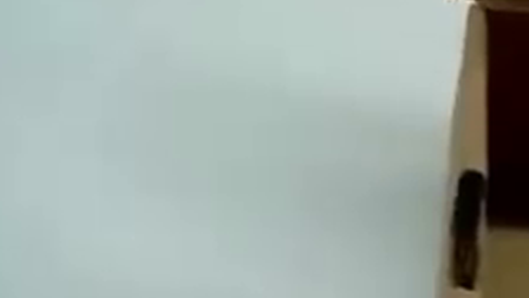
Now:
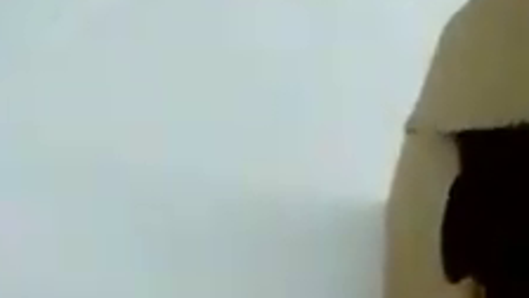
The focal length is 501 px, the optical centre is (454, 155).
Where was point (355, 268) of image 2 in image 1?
[434, 201]
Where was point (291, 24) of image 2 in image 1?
out of view
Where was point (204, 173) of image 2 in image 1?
[293, 124]
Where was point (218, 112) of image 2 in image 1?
[305, 67]
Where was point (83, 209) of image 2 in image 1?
[183, 167]
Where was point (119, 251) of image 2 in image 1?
[216, 201]
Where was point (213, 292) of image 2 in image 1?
[302, 230]
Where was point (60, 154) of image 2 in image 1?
[159, 122]
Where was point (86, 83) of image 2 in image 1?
[180, 56]
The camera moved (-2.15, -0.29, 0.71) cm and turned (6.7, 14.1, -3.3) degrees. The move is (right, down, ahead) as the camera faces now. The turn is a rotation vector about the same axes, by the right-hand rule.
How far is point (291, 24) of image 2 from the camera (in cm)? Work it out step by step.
Same point in image 1: out of view, so can't triangulate
Estimated depth: about 28.7 cm
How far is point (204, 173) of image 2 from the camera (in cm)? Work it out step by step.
Same point in image 1: (293, 124)
Lens distortion: too large to triangulate
Estimated depth: about 19.6 cm
